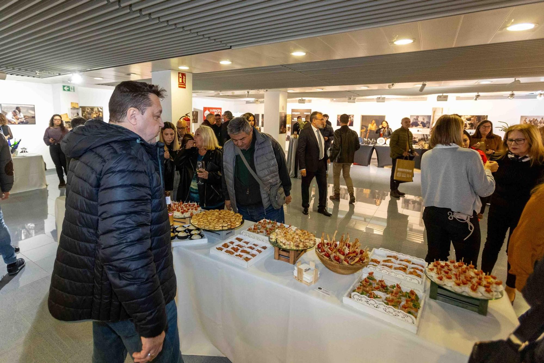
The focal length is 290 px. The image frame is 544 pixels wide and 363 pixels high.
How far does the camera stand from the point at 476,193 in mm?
2215

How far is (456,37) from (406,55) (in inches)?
55.4

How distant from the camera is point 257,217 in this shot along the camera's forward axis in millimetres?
2979

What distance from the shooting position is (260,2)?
2.59m

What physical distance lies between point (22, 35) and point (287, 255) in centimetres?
474

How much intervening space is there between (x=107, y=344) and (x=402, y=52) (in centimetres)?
470

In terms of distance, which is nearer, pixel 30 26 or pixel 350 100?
pixel 30 26

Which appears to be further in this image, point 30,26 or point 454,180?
point 30,26

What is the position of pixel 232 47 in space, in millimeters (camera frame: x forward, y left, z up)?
(4074, 566, 1905)

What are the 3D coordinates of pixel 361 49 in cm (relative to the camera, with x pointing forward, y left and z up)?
(387, -120, 178)

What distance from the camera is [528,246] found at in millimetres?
1979

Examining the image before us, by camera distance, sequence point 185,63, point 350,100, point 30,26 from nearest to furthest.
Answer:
1. point 30,26
2. point 185,63
3. point 350,100

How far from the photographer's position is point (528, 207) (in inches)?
78.9

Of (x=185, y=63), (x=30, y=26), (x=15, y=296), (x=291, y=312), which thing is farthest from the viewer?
(x=185, y=63)

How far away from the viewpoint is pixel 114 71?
6.41 metres

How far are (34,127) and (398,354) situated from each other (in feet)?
41.0

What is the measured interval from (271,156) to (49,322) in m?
2.44

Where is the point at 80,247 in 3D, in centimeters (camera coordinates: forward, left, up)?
(117, 78, -27)

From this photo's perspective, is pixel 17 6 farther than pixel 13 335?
Yes

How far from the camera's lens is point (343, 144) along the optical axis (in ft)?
20.0

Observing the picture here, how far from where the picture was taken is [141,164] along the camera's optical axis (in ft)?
3.77

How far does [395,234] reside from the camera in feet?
15.0

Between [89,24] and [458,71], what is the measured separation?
6502 millimetres
